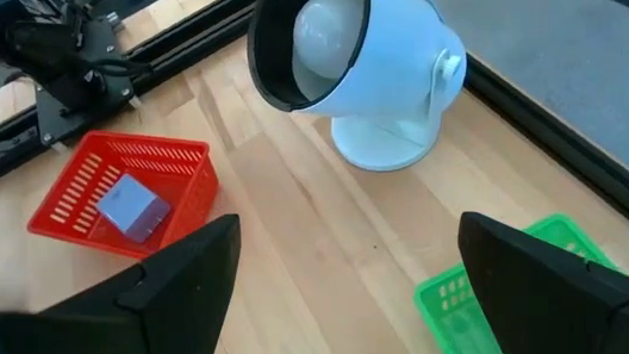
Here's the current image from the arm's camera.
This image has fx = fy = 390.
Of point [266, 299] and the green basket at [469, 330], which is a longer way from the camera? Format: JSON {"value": "point [266, 299]"}
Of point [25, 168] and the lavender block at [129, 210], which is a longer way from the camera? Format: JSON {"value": "point [25, 168]"}
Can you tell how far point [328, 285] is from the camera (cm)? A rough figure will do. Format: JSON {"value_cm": 32}
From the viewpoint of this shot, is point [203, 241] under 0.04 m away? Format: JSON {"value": false}
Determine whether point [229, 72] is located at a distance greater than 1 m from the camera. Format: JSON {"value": false}
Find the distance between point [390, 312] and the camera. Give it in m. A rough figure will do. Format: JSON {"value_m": 0.30}
